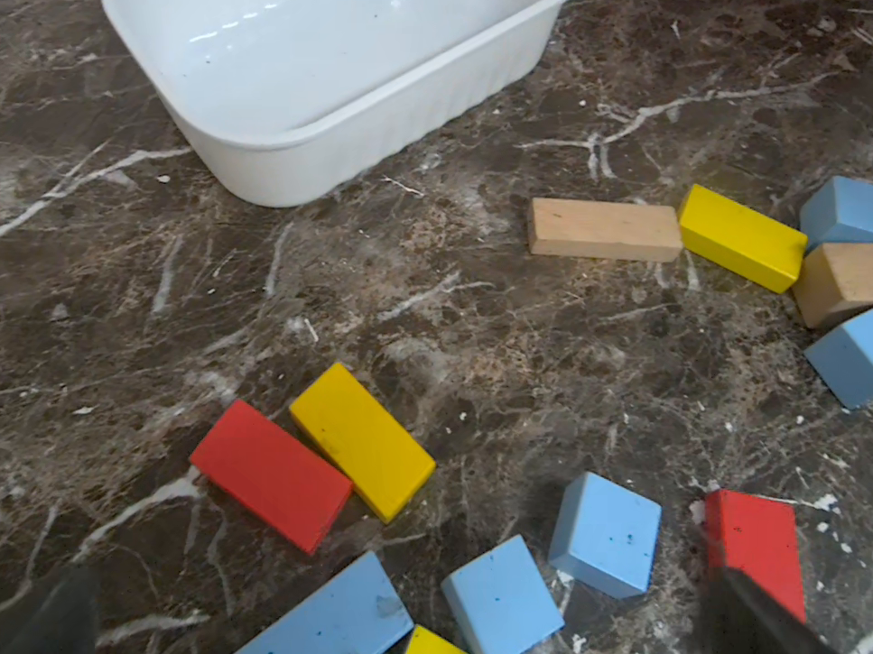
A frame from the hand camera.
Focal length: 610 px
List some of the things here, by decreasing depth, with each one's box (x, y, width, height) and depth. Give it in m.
yellow wooden block: [678, 185, 130, 108]; 0.308 m
natural wood block: [528, 198, 155, 64]; 0.307 m
yellow wooden block: [290, 364, 145, 157]; 0.245 m
red wooden block: [190, 400, 162, 154]; 0.240 m
red wooden block: [705, 490, 101, 132]; 0.237 m
blue wooden block: [549, 472, 113, 126]; 0.221 m

